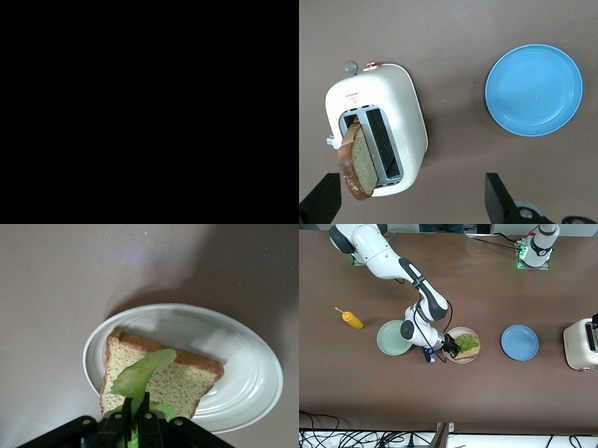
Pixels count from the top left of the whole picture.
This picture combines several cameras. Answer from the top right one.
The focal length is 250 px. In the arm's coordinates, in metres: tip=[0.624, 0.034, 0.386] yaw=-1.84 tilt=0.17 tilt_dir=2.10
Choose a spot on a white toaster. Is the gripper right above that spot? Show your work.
White toaster: pixel (399, 114)
Going straight down, the gripper lands at: (446, 75)
Offset right in the image ≈ -0.071 m
Offset up in the image ≈ -0.039 m
Image right, in the arm's axes = (cos(yaw), sin(yaw)) = (cos(-1.84), sin(-1.84)) = (-0.266, -0.964)
Image up, in the arm's axes = (-sin(yaw), cos(yaw)) = (0.964, -0.266)
Move = offset right × image right + offset up × image up = -0.071 × (-0.266, -0.964) + (-0.039) × (0.964, -0.266) = (-0.019, 0.079) m
Target = tip + move = (0.624, 0.034) + (-0.019, 0.079) = (0.605, 0.113) m
Distance to move = √((-0.019)² + 0.079²) = 0.081 m
Lined up (within 0.02 m)? 0.081 ≥ 0.02, so no
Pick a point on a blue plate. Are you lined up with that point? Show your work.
Blue plate: pixel (535, 90)
Going straight down, the gripper lands at: (446, 75)
Offset right in the image ≈ 0.194 m
Offset up in the image ≈ -0.029 m
Image right, in the arm's axes = (cos(yaw), sin(yaw)) = (cos(-1.84), sin(-1.84)) = (-0.266, -0.964)
Image up, in the arm's axes = (-sin(yaw), cos(yaw)) = (0.964, -0.266)
Move = offset right × image right + offset up × image up = 0.194 × (-0.266, -0.964) + (-0.029) × (0.964, -0.266) = (-0.080, -0.179) m
Target = tip + move = (0.624, 0.034) + (-0.080, -0.179) = (0.544, -0.145) m
Distance to move = √((-0.080)² + (-0.179)²) = 0.196 m
Lined up (within 0.02 m)? 0.196 ≥ 0.02, so no
